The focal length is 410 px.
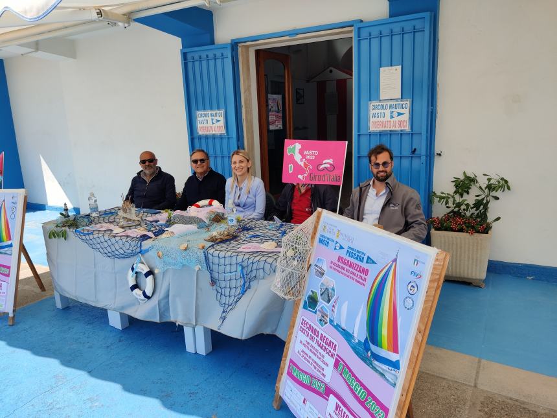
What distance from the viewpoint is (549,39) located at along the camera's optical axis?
3.48 meters

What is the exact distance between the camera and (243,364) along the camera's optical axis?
2.69 metres

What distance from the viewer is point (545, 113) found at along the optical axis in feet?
11.8

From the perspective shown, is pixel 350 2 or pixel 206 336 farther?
pixel 350 2

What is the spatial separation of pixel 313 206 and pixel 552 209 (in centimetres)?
215

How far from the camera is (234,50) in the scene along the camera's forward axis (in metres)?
4.94

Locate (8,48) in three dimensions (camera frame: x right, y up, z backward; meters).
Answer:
(-3.92, 2.33, -5.95)

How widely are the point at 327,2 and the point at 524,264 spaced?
330 cm

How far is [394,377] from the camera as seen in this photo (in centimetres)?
156

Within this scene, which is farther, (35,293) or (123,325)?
(35,293)

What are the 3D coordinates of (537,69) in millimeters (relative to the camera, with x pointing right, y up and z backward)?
(2247, 1206, -3557)

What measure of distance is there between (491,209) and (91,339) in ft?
12.1

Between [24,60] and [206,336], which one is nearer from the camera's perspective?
[206,336]

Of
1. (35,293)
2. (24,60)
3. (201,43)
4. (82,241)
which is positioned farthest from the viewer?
(24,60)

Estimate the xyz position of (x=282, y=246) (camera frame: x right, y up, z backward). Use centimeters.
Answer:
(2, -19, -209)

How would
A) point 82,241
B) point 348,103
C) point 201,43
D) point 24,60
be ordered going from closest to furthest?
1. point 82,241
2. point 201,43
3. point 24,60
4. point 348,103

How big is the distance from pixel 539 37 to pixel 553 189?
4.33ft

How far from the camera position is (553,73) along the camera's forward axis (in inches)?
138

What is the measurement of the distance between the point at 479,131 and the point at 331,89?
6.25 metres

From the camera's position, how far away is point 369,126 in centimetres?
418

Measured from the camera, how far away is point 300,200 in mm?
3764

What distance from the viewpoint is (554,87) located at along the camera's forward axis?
11.5 feet

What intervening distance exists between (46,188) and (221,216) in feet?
20.2
